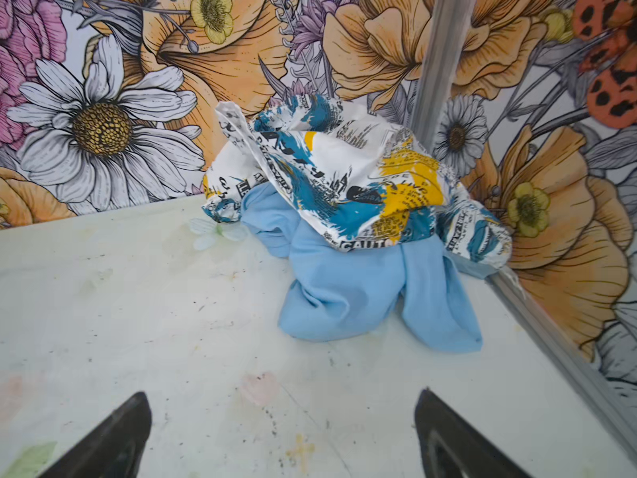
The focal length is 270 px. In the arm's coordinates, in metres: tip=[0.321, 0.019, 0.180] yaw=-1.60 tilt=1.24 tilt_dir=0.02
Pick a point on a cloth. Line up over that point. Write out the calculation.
Cloth: pixel (343, 292)
Spot straight below the gripper: (305, 476)
Error right in the picture ~ 0.053 m
Error up in the picture ~ 0.143 m
Picture right, in the arm's axes = (cos(yaw), sin(yaw)) = (cos(-1.60), sin(-1.60)) = (-0.029, -1.000)
Picture up, in the arm's axes = (-sin(yaw), cos(yaw)) = (1.000, -0.029)
Move = error right * picture right + error up * picture up = 0.053 * (-0.029, -1.000) + 0.143 * (1.000, -0.029) = (0.141, -0.057) m
New position = tip + move = (0.321, 0.019) + (0.141, -0.057) = (0.462, -0.038) m
Length of the move = sqrt(0.141**2 + (-0.057)**2) = 0.152 m
Lined up before the move (within 0.02 m)? 0.152 >= 0.02, so no
